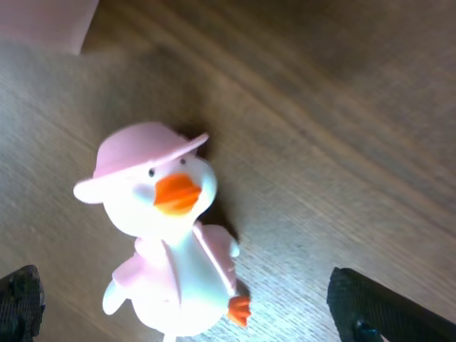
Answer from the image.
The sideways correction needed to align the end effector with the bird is 15 mm left.
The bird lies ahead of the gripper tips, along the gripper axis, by 40 mm.
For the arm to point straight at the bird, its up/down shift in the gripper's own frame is 14 mm up.
